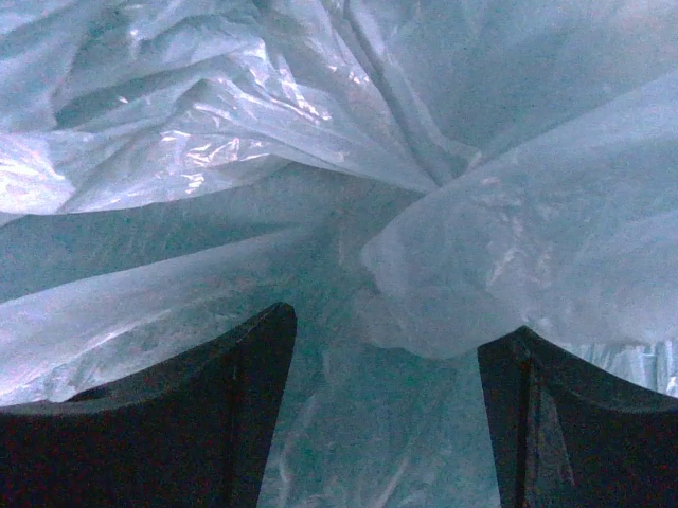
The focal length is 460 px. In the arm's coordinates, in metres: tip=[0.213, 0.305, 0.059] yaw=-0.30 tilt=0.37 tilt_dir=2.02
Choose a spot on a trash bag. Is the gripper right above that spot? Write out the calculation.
Trash bag: pixel (578, 143)
Spot straight below the gripper: (382, 312)
Error right in the image ~ 0.051 m
Error up in the image ~ 0.055 m
Image right, in the arm's axes = (cos(yaw), sin(yaw)) = (cos(-0.30), sin(-0.30)) = (0.955, -0.296)
Image up, in the arm's axes = (-sin(yaw), cos(yaw)) = (0.296, 0.955)
Move = error right * image right + error up * image up = 0.051 * (0.955, -0.296) + 0.055 * (0.296, 0.955) = (0.065, 0.037) m
Goal = tip + move = (0.213, 0.305) + (0.065, 0.037) = (0.278, 0.342) m
Distance to move = sqrt(0.065**2 + 0.037**2) = 0.075 m
Lined up (within 0.02 m)? 0.075 >= 0.02, so no
